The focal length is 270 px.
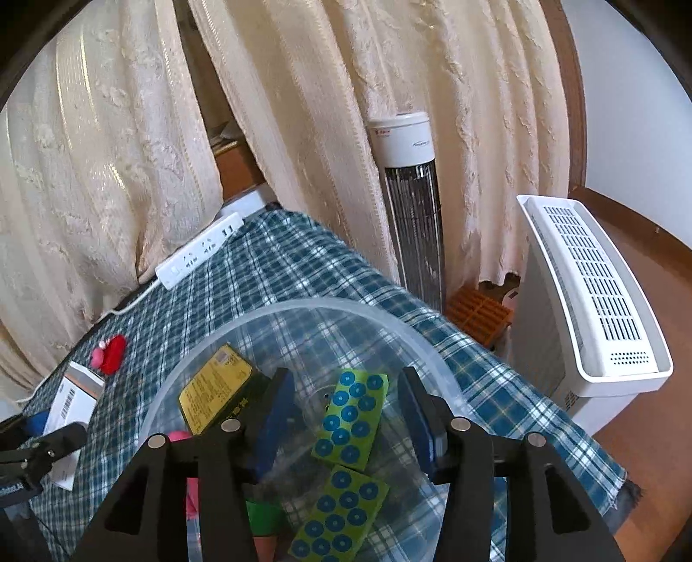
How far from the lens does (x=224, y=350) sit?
18.4 cm

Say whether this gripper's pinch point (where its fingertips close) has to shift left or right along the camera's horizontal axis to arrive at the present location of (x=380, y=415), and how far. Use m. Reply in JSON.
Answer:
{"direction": "right", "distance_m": 0.019}

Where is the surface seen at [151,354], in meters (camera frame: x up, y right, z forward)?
(-0.064, -0.252, 0.271)

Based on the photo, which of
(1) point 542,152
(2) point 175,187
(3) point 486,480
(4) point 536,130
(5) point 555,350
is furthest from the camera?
(1) point 542,152

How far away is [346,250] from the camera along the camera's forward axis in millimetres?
305

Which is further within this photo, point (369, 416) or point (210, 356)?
point (210, 356)

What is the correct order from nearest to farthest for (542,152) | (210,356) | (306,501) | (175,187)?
1. (306,501)
2. (210,356)
3. (175,187)
4. (542,152)

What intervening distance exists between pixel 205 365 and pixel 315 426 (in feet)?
0.315

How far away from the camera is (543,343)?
0.453m

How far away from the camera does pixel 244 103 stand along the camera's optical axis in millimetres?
363

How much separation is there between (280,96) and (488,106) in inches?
23.89

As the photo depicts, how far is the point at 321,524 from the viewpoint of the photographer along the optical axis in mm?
99

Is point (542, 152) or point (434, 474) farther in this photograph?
point (542, 152)

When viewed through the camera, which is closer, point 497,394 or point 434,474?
point 434,474

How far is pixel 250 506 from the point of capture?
98 mm

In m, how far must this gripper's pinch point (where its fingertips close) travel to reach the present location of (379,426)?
0.045

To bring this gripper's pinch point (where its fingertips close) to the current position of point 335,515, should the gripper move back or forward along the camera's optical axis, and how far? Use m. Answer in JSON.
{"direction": "back", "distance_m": 0.028}

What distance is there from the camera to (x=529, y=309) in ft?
1.981

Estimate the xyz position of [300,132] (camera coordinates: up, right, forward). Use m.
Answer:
(0.316, -0.086, 0.413)

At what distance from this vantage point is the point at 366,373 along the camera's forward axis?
15.9cm

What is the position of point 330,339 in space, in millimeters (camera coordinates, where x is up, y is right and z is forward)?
(-28, -14, 209)

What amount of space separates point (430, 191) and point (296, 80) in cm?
34.0

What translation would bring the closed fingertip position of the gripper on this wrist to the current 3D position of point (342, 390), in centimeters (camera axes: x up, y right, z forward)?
(-1.5, -0.4, 2.5)

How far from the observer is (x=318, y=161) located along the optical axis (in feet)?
1.447

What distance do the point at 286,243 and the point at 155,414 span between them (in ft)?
0.900

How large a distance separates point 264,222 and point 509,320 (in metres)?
0.888

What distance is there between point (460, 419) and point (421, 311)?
0.435 feet
